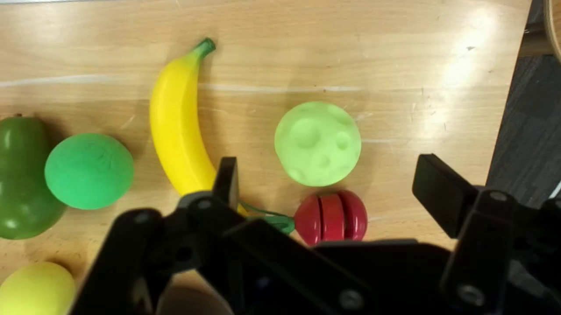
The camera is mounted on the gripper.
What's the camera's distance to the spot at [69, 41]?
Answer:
247 millimetres
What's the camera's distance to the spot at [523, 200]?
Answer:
1371 millimetres
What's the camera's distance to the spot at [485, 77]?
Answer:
262 millimetres
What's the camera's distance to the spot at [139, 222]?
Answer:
99 millimetres
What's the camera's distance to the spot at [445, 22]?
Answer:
245 millimetres
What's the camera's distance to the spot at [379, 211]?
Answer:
313 millimetres
